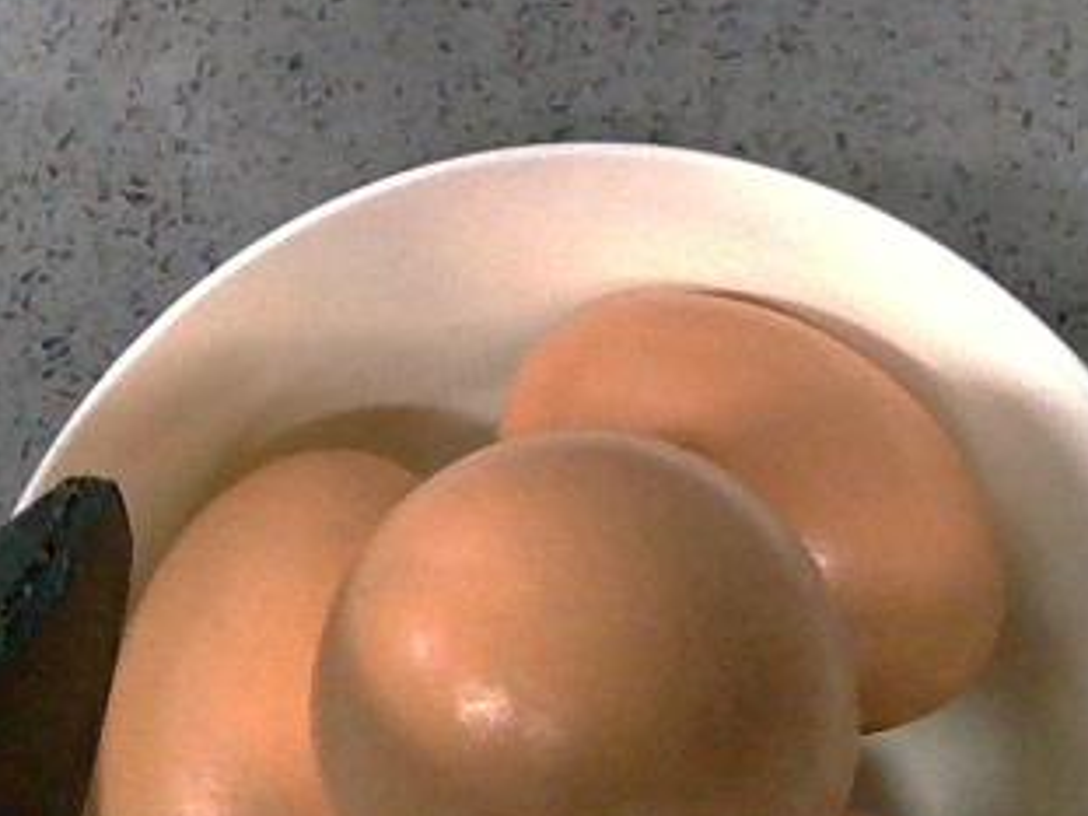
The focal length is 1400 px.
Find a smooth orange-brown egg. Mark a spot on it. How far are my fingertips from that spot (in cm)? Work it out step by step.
Where the fingertips would meet: at (657, 520), depth ≈ 10.0 cm
Smooth orange-brown egg: at (729, 379), depth ≈ 13.5 cm
Ahead = object depth − fingertip depth = 13.5 − 10.0 = 3.5 cm
Right of the fingertips ≈ 1.0 cm
Down from the fingertips ≈ -0.6 cm
Straight-line distance = √(ahead² + right² + down²) = √(3.5² + 1.0² + (-0.6)²) = 3.7 cm
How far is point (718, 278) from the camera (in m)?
0.14
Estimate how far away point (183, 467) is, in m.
0.14
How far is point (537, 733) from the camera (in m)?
0.09
